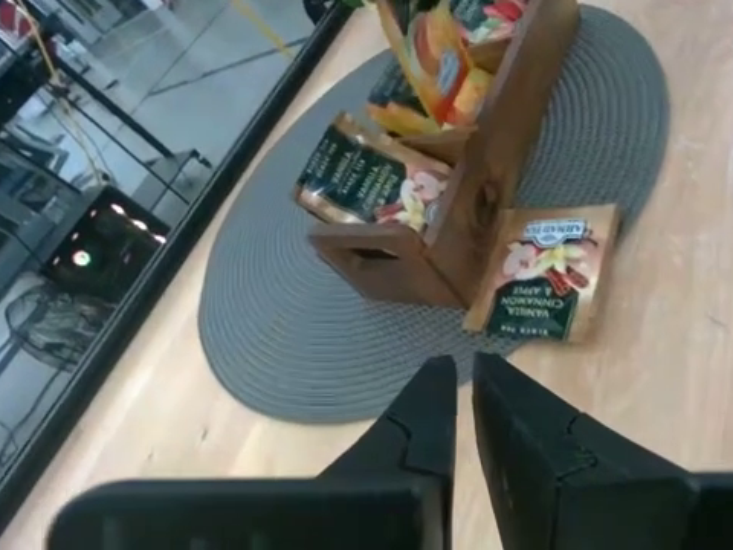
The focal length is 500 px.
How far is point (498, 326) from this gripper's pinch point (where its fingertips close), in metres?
0.135

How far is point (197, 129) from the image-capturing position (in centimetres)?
270.5

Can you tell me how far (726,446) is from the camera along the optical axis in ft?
0.514

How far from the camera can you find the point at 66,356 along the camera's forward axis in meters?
1.535

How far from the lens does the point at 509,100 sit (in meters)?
0.278

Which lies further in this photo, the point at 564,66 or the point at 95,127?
the point at 95,127

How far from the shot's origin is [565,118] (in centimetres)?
29.3

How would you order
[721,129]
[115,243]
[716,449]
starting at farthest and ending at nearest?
[115,243]
[721,129]
[716,449]

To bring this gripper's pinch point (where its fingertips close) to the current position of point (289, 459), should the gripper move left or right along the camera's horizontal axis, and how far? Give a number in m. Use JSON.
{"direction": "left", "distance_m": 0.061}

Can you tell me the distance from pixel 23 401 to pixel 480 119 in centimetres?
243.4

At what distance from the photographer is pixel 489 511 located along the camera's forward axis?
0.630ft

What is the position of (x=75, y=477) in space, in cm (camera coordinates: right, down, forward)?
(-21.2, 14.8, 37.8)

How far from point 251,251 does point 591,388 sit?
0.985 feet

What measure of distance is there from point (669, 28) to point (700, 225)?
15.6 cm

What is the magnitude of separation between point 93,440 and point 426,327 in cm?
28.9

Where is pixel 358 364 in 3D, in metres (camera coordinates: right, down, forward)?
(-0.004, 0.050, 0.278)

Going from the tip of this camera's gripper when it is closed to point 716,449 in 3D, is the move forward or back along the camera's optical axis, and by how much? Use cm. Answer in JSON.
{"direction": "forward", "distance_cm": 5.0}

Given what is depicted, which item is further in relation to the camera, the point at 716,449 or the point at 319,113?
the point at 319,113

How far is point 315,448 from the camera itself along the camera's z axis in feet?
0.861

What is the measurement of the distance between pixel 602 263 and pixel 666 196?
4.7 cm

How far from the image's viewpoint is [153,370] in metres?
0.401

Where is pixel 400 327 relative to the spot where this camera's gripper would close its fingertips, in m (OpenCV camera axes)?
(-0.001, 0.009, 0.167)

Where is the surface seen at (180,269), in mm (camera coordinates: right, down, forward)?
(-172, -5, 478)

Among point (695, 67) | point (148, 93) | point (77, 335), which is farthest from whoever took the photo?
point (148, 93)

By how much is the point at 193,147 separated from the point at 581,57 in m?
2.542

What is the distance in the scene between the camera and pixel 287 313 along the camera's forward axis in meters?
0.343

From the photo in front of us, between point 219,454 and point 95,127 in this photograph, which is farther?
point 95,127
